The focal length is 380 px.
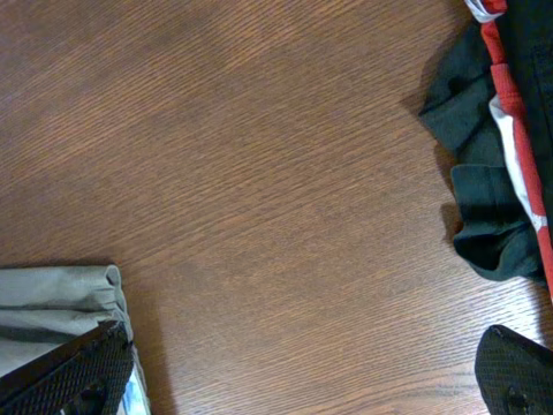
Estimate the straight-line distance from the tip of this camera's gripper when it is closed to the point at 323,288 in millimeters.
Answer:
179

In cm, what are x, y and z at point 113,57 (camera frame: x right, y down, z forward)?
(-11.5, -10.7, 27.2)

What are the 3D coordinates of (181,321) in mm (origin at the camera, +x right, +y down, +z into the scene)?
(-73, 88, 295)

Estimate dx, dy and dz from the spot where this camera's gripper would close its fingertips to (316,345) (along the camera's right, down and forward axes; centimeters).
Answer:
(2.3, 6.8, 18.2)

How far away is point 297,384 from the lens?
0.285 meters

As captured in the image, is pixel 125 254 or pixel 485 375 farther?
pixel 125 254

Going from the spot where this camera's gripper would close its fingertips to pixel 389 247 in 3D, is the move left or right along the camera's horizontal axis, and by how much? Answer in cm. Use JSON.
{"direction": "right", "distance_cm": 7.3}

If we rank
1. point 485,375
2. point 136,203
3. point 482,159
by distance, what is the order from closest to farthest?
point 485,375 < point 482,159 < point 136,203

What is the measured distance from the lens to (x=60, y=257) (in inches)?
12.04

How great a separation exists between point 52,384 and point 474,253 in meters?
0.236

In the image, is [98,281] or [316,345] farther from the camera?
[98,281]

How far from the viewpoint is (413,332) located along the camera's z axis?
0.262 m

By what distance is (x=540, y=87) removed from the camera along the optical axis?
0.192m

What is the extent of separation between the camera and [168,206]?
0.924 ft

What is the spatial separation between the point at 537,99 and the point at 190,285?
0.844 feet

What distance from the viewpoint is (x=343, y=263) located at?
0.264 metres

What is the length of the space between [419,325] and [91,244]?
25.4 cm

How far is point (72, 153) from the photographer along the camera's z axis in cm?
29.0

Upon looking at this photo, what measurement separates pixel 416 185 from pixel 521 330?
0.415 feet

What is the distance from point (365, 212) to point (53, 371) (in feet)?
0.698

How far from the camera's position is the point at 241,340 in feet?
0.944

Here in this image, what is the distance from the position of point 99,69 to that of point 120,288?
16.4 centimetres

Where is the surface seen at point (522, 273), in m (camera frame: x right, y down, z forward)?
(0.160, 0.043, 0.231)

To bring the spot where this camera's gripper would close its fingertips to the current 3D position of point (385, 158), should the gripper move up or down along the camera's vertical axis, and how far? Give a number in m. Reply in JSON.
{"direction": "up", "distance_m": 0.068}

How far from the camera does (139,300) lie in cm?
29.8

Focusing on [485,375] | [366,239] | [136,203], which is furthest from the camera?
[136,203]

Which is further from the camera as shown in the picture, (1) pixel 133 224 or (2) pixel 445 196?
(1) pixel 133 224
